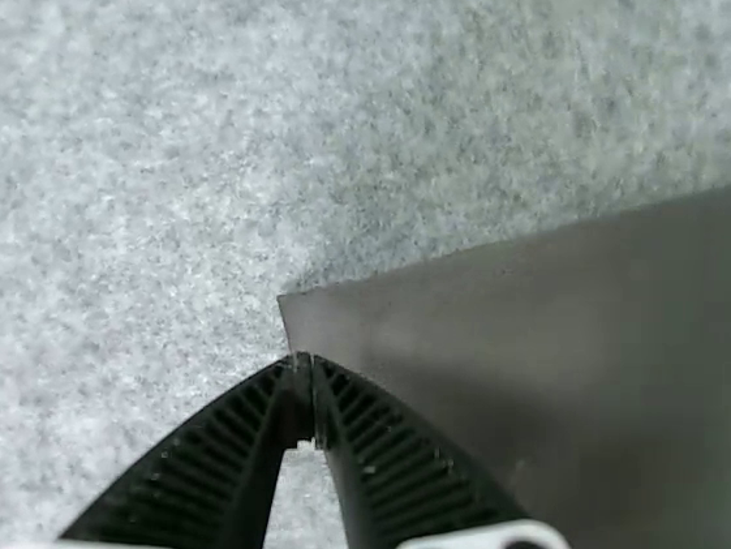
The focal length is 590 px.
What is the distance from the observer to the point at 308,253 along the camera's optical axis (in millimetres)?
156

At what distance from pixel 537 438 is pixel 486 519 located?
81 mm

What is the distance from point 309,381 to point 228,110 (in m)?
0.07

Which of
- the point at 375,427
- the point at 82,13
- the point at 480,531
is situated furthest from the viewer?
the point at 82,13

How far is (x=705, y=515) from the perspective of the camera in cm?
16.2

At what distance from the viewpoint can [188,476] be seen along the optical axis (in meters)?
0.09

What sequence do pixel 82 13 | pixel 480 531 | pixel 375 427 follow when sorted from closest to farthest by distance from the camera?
pixel 480 531 < pixel 375 427 < pixel 82 13

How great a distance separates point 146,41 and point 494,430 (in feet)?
0.44

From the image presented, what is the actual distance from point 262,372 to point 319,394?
14 millimetres

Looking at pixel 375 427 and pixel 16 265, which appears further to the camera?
pixel 16 265

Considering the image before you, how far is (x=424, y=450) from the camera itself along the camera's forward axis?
97 millimetres

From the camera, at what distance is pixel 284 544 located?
16.8cm

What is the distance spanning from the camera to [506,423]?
15.7 cm

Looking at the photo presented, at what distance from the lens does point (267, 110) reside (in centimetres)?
15.0

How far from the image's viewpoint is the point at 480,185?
0.506ft

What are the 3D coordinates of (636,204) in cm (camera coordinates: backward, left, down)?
(-15.5, -6.9, -1.8)

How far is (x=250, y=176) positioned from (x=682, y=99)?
0.11 m

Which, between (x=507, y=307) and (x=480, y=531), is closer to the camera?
(x=480, y=531)

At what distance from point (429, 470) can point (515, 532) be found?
0.02 metres

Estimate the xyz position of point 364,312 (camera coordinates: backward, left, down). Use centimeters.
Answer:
(-15.3, 0.0, 1.0)

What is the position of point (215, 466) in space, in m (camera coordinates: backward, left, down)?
(-0.092, 0.023, 0.030)

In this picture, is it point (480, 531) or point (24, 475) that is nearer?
point (480, 531)

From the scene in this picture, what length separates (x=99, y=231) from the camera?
154 mm
